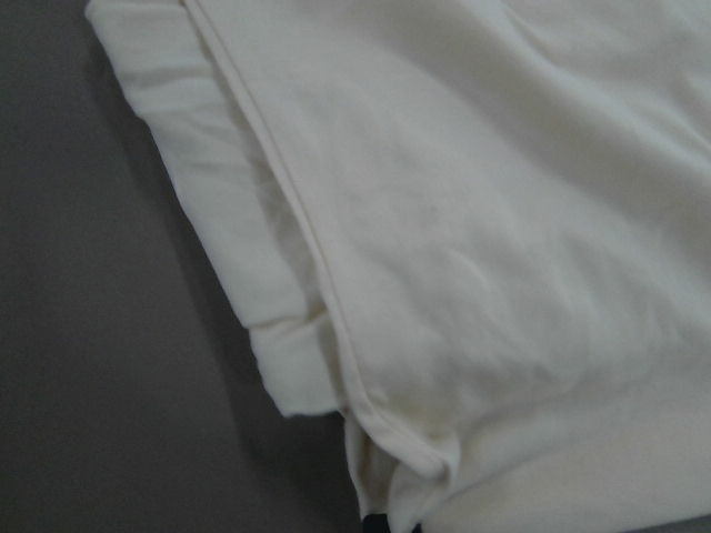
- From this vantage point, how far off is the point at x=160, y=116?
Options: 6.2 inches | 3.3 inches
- 6.2 inches
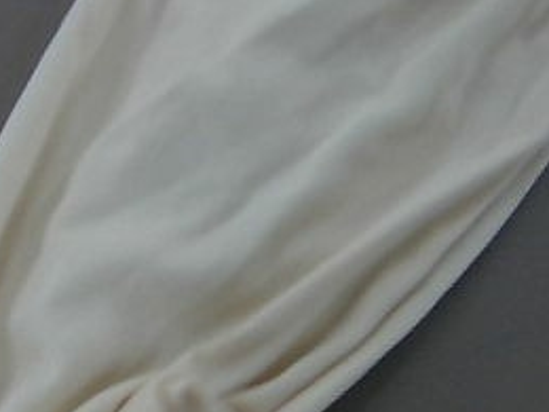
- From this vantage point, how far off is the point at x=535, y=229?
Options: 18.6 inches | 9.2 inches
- 9.2 inches
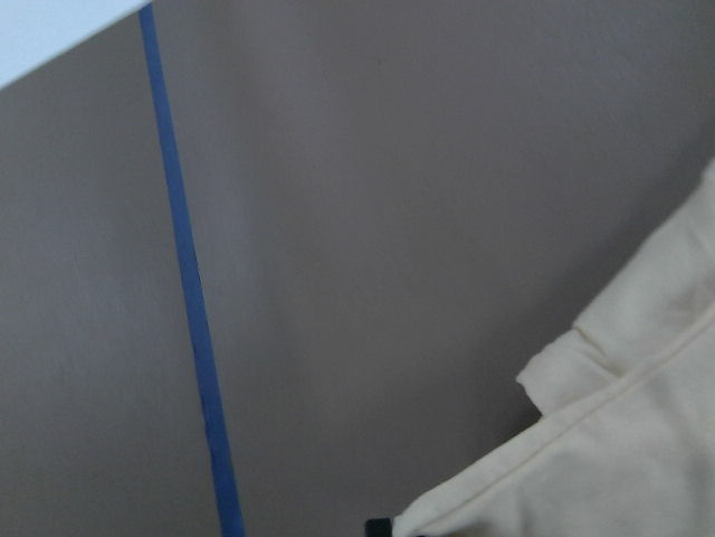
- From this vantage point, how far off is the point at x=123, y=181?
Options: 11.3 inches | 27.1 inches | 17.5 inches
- 11.3 inches
